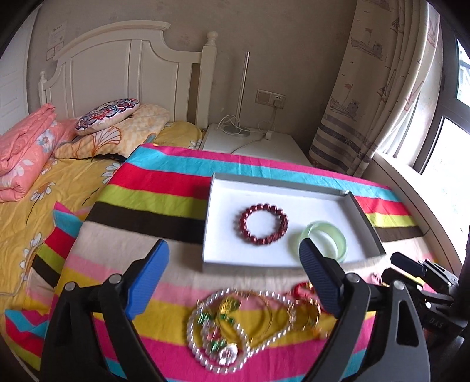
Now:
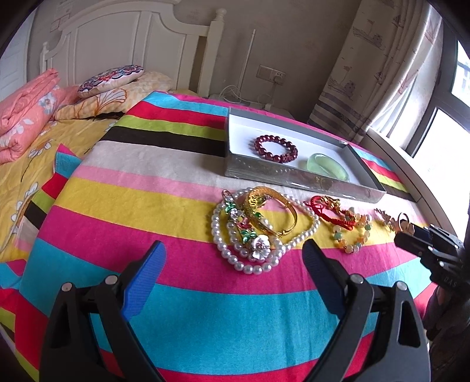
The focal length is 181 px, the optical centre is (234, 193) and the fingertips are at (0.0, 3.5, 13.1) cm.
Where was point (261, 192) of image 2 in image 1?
[237, 294]
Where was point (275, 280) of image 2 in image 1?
[242, 376]
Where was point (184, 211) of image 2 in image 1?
[163, 317]
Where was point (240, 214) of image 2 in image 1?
[212, 324]
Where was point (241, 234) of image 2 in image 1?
[211, 343]
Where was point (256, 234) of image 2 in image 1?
[226, 342]
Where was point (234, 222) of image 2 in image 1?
[206, 332]
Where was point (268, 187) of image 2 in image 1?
[246, 287]
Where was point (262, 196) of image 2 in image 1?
[238, 298]
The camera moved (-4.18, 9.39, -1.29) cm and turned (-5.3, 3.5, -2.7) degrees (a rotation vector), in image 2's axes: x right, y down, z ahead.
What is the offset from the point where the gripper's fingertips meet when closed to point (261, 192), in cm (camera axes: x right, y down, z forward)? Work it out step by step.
In image 1: (237, 294)
Lens distortion: too large to triangulate
Depth by eye ≈ 19.6 cm
Right of the camera = (x - centre x) * depth / focal length = (261 - 234) * 19.6 / 181 = 2.9 cm
Down from the camera = (y - centre y) * depth / focal length = (192 - 193) * 19.6 / 181 = -0.1 cm
From the fingertips = (right, down, depth) - fingertips = (2.9, -0.1, 19.6) - (0.0, 3.5, 13.1) = (2.9, -3.6, 6.5) cm
Between the fingers? no
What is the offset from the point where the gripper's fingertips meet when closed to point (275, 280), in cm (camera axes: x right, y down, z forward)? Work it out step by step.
In image 1: (242, 376)
Lens distortion: too large to triangulate
Depth by eye ≈ 13.6 cm
Right of the camera ≈ 3.4 cm
Down from the camera ≈ 7.2 cm
From the fingertips = (right, down, depth) - fingertips = (3.4, 7.2, 13.6) - (0.0, 3.5, 13.1) = (3.4, 3.7, 0.5) cm
Between the fingers? no
